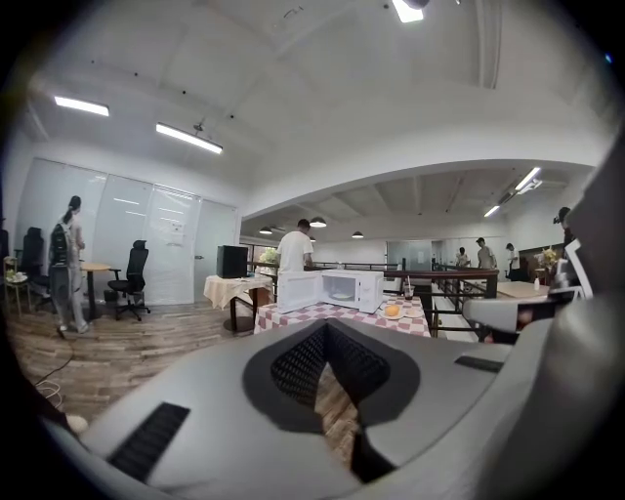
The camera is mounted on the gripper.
closer to camera (pixel [202, 299] vs the microwave at pixel [345, 288]) ... the microwave at pixel [345, 288]
pixel [409, 126] observed depth ... 1.35 meters
real distance the microwave at pixel [345, 288] to pixel [313, 223] ... 2.99 meters
pixel [272, 293] depth ... 2.11 meters
pixel [408, 324] camera distance ... 0.67 meters
